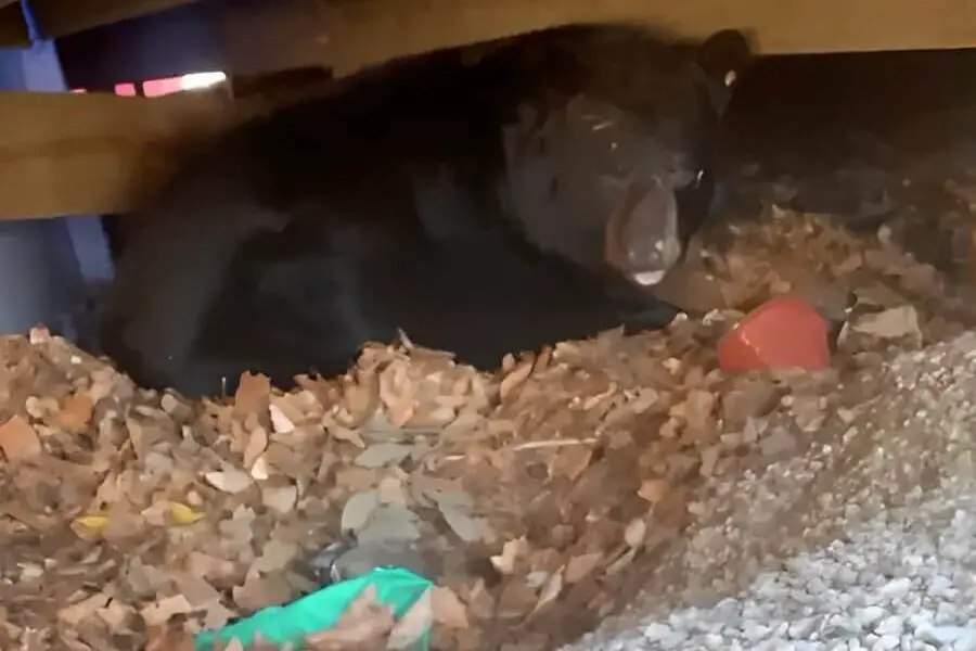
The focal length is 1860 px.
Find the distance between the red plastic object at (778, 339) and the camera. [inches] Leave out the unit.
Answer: 100.5
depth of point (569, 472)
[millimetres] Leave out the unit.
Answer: 2431
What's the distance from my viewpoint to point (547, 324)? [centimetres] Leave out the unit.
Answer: 281.4
